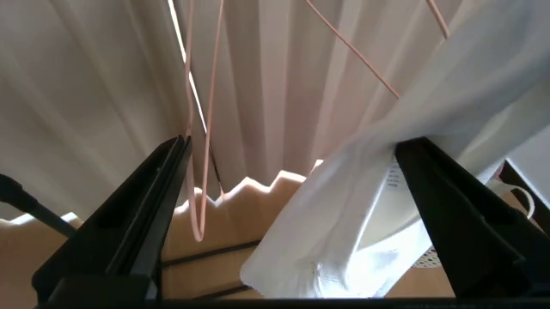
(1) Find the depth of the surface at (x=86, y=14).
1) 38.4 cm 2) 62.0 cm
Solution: 2) 62.0 cm
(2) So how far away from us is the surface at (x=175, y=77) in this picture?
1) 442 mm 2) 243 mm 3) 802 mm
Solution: 3) 802 mm
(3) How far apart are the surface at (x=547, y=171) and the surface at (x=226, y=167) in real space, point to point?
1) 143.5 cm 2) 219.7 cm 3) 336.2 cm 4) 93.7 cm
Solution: 1) 143.5 cm
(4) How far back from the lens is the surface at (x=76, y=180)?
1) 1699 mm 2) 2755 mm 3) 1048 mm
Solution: 3) 1048 mm
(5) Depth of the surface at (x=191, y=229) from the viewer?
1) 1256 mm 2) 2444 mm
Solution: 1) 1256 mm
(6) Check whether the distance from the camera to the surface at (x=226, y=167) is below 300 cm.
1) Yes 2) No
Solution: 1) Yes
